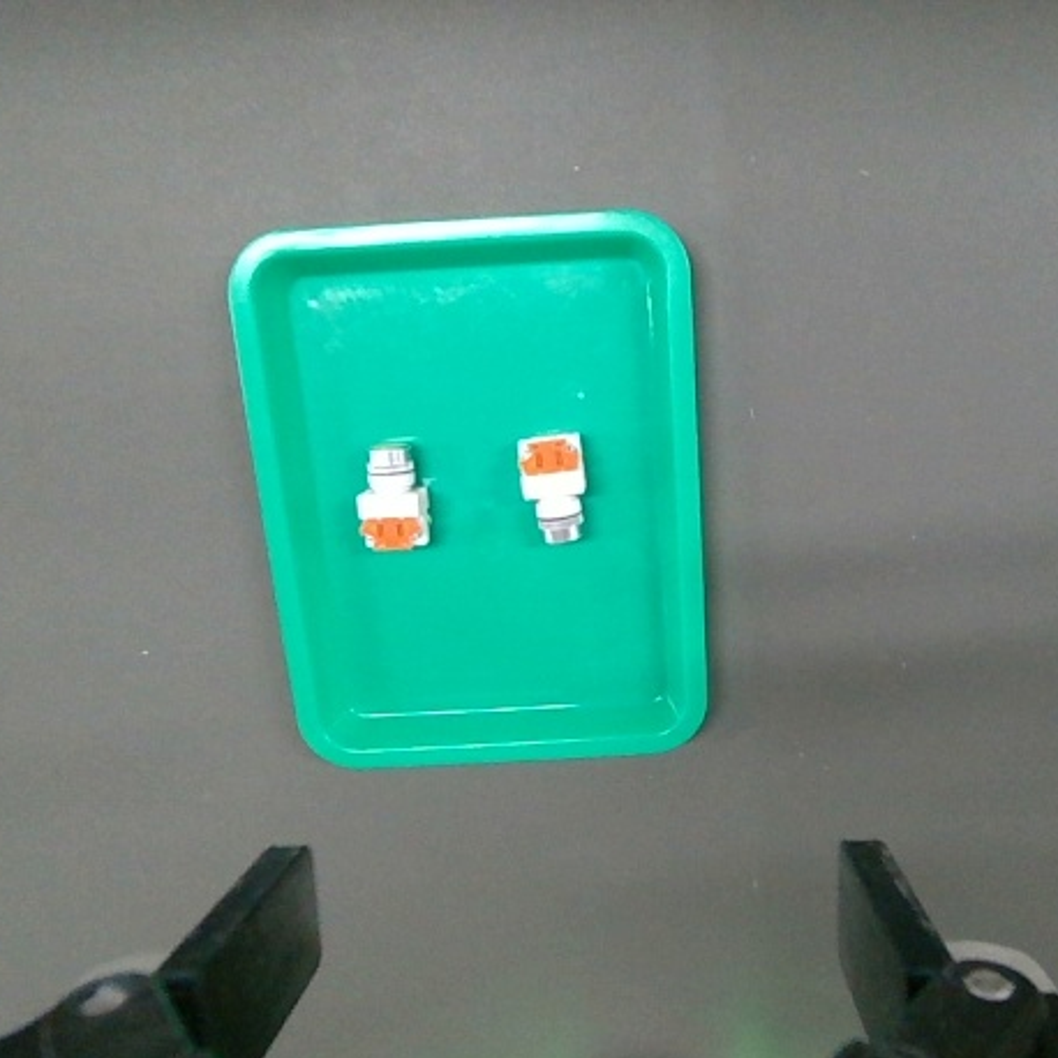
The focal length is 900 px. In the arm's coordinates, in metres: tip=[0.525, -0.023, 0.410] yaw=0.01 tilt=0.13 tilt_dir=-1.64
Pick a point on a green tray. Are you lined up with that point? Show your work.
Green tray: pixel (458, 340)
Spot straight below the gripper: (627, 520)
Gap right in the image ≈ -0.099 m
Gap up in the image ≈ 0.113 m
Image right, in the arm's axes = (cos(yaw), sin(yaw)) = (cos(0.01), sin(0.01)) = (1.000, 0.010)
Image up, in the arm's axes = (-sin(yaw), cos(yaw)) = (-0.010, 1.000)
Move = gap right · image right + gap up · image up = -0.099 · (1.000, 0.010) + 0.113 · (-0.010, 1.000) = (-0.100, 0.112) m
New position = tip + move = (0.525, -0.023) + (-0.100, 0.112) = (0.425, 0.089) m
Distance to move = √((-0.100)² + 0.112²) = 0.150 m
Lined up (within 0.02 m)? 0.150 ≥ 0.02, so no
